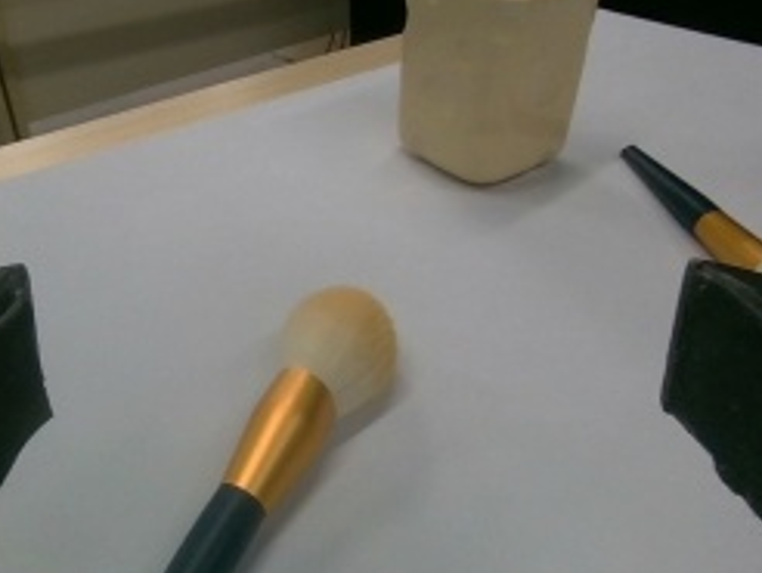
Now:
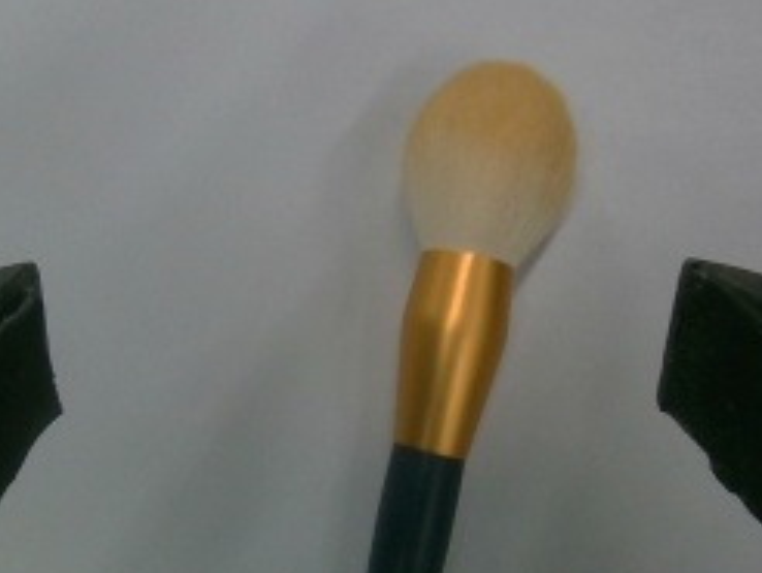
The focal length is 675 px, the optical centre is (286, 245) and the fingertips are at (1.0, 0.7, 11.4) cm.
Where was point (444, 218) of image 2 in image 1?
[296, 350]
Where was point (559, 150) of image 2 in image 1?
[378, 336]
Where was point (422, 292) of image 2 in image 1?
[273, 389]
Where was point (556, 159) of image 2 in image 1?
[374, 339]
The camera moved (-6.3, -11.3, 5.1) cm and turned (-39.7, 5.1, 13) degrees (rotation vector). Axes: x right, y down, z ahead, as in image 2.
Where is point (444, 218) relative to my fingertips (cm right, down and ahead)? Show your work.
Match in image 1: (296, 350)
Lens distortion: small
With the camera's turn undone = (296, 350) rotated by (39.7, -5.1, -13) degrees = (197, -152)
Parallax in y = -152 − 218 = -370 px
Pixels from centre = -152 − 245 = -397 px
Depth = (focal length × move down − pixels from centre × move ahead) / parallax = (675 × (-11.3) − (-397) × 5.1) / (-370) = (-7627.5 − (-2024.7)) / (-370) = -5602.8 / (-370) = 15.1 cm
Right of the camera = (x − centre x) × depth / focal length = (444 − 286) × 15.1 / 675 = 3.5 cm
Down from the camera = (y − centre y) × depth / focal length = (218 − 245) × 15.1 / 675 = -0.6 cm
From the fingertips = (right, down, depth) − fingertips = (3.5, -0.6, 15.1) − (1.0, 0.7, 11.4) = (2.5, -1.3, 3.7) cm
Would closing now pinch that exact spot? no
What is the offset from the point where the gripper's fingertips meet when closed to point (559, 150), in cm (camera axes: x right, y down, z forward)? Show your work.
Match in image 1: (378, 336)
Lens distortion: small
With the camera's turn undone = (378, 336) rotated by (39.7, -5.1, -13) degrees = (286, -193)
Parallax in y = -193 − 150 = -343 px
Pixels from centre = -193 − 245 = -438 px
Depth = (focal length × move down − pixels from centre × move ahead) / parallax = (675 × (-11.3) − (-438) × 5.1) / (-343) = (-7627.5 − (-2233.8)) / (-343) = -5393.7 / (-343) = 15.7 cm
Right of the camera = (x − centre x) × depth / focal length = (559 − 286) × 15.7 / 675 = 6.3 cm
Down from the camera = (y − centre y) × depth / focal length = (150 − 245) × 15.7 / 675 = -2.2 cm
From the fingertips = (right, down, depth) − fingertips = (6.3, -2.2, 15.7) − (1.0, 0.7, 11.4) = (5.3, -2.9, 4.3) cm
Would closing now pinch that exact spot? no
